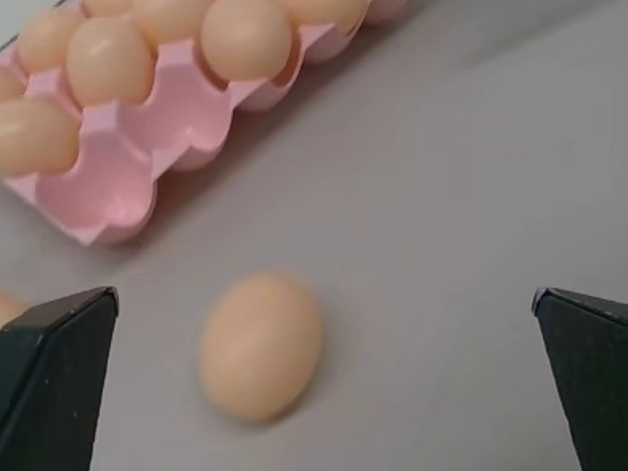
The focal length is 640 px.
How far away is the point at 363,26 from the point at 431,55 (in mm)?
43

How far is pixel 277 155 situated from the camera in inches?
11.15

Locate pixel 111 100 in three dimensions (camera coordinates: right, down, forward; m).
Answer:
(-0.088, -0.059, 0.273)

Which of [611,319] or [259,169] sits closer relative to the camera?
[611,319]

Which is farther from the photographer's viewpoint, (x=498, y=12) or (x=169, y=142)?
(x=498, y=12)

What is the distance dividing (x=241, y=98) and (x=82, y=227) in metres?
0.085

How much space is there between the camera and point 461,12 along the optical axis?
328 mm

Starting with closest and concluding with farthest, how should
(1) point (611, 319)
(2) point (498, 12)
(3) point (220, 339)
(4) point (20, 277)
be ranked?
(1) point (611, 319), (3) point (220, 339), (4) point (20, 277), (2) point (498, 12)

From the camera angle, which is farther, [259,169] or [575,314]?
[259,169]

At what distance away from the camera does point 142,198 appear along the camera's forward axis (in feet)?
0.839

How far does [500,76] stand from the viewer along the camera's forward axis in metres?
0.294

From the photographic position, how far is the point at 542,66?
29.4 cm

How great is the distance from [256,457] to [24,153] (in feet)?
0.507

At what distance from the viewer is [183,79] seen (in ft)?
0.910

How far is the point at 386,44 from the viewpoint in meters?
0.321

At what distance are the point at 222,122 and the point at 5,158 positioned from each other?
0.296ft

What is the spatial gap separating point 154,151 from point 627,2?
0.759 feet

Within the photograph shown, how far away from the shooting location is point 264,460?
0.193 meters

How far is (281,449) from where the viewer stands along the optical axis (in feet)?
0.640

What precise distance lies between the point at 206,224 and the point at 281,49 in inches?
3.13

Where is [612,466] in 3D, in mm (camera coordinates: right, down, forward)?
(39, 31, 84)

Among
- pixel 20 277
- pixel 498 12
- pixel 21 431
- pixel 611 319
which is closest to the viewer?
pixel 21 431

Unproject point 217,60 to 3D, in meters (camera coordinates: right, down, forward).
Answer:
(-0.042, -0.075, 0.274)
